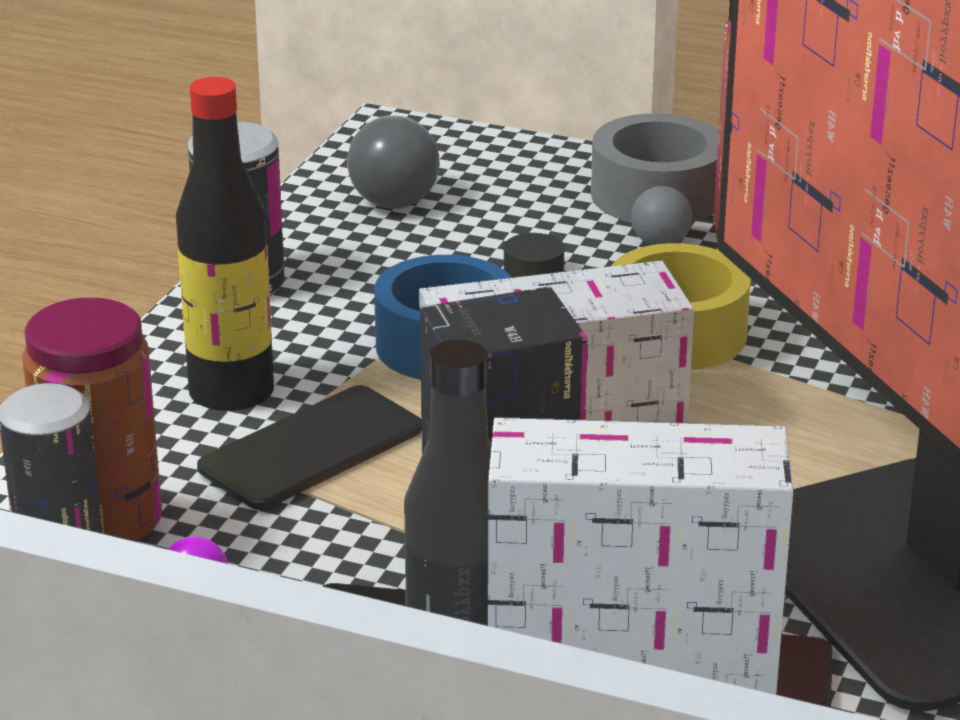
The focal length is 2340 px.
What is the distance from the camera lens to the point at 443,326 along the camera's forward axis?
133.1 cm

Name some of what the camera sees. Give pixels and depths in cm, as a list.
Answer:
- cap (533,255): 175.6 cm

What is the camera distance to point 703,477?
116.0cm

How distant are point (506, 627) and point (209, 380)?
1.524 ft

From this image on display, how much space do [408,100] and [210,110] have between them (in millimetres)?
1472

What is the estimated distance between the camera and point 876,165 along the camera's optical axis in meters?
1.380

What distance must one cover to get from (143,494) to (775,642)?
1.480ft

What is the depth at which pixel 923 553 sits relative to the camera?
144.4 centimetres

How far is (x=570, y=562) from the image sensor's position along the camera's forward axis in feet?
3.875

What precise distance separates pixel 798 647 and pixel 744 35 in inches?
15.58

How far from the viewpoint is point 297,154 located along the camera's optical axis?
307.9cm

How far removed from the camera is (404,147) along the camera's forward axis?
1832mm

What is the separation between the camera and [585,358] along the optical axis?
1.328m

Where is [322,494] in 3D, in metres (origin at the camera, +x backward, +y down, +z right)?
(-1.523, 0.088, -0.103)

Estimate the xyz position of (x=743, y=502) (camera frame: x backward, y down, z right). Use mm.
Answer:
(-1157, 71, 130)

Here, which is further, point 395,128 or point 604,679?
point 395,128

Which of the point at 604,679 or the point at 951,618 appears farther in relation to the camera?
the point at 951,618
